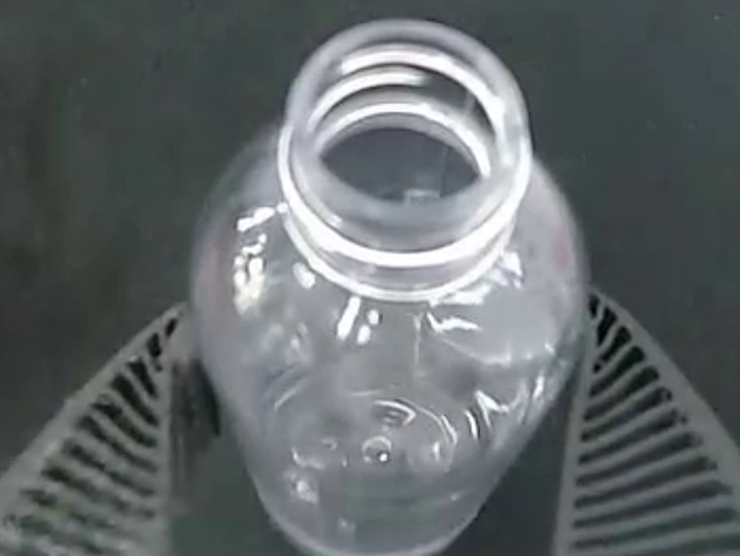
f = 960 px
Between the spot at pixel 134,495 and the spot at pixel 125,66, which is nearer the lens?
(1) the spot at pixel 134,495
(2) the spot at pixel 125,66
1
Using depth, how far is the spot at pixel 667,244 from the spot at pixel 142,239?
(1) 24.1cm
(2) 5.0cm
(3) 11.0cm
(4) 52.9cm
3
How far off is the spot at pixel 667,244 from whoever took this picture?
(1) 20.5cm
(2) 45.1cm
1
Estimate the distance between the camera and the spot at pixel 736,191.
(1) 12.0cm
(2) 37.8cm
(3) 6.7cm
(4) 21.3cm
4
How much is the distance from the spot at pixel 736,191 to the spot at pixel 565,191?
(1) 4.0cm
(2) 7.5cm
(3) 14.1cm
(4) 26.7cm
1
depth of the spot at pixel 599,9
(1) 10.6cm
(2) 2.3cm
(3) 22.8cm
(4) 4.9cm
3
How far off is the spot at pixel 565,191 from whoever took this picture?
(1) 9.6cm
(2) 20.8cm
2
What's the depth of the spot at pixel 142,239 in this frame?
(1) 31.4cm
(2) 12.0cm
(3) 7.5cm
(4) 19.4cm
4
